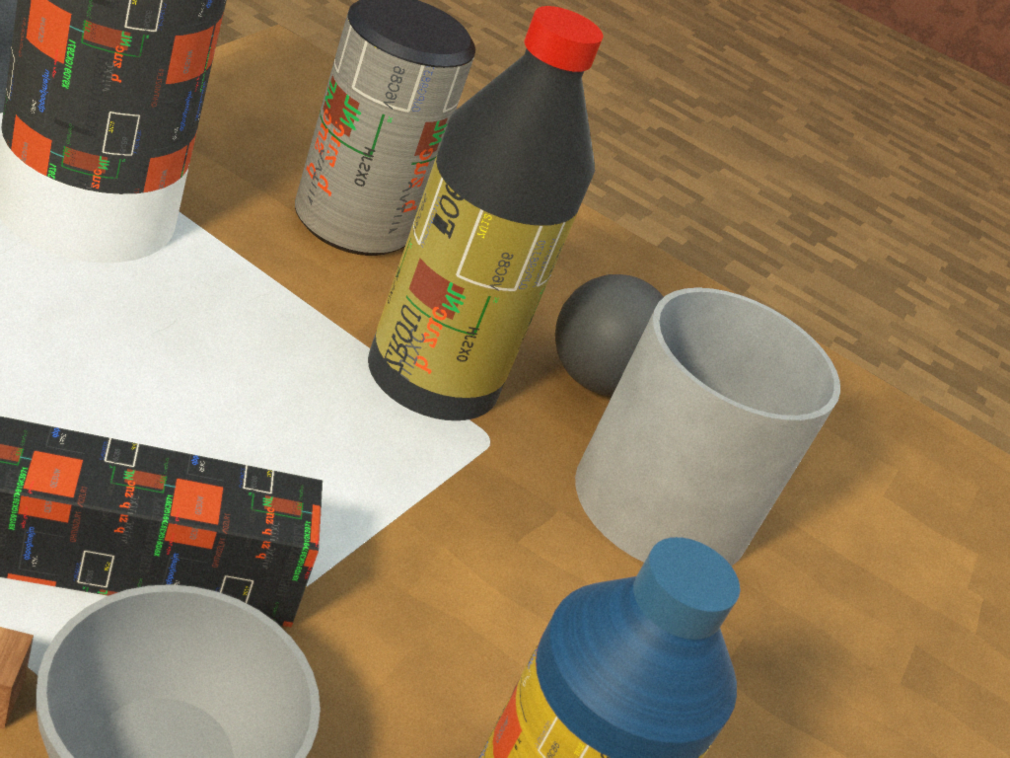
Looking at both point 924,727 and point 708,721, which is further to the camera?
point 924,727

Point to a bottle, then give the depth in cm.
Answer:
[629, 665], 42.9 cm

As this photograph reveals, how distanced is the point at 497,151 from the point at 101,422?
20.1 cm

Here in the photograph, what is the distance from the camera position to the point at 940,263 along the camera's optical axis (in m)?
2.81

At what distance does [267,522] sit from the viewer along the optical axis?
0.51 m

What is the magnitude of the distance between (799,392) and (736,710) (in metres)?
0.15

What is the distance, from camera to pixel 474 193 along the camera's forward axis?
1.947 ft

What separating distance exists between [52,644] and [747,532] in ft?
1.03

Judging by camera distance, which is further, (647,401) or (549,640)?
(647,401)

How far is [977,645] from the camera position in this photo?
66.6 cm

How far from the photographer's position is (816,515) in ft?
2.31

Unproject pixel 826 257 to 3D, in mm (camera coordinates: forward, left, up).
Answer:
(2668, -609, 231)

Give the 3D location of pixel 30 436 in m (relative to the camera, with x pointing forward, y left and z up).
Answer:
(0.508, 0.172, -0.021)

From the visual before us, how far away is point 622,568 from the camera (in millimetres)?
626

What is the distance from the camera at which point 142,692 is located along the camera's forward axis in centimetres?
48.8

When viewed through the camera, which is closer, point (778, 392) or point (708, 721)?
point (708, 721)

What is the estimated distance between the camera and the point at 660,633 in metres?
0.43

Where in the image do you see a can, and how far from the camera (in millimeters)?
[382, 123], 695 millimeters

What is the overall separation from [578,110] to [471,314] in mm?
102
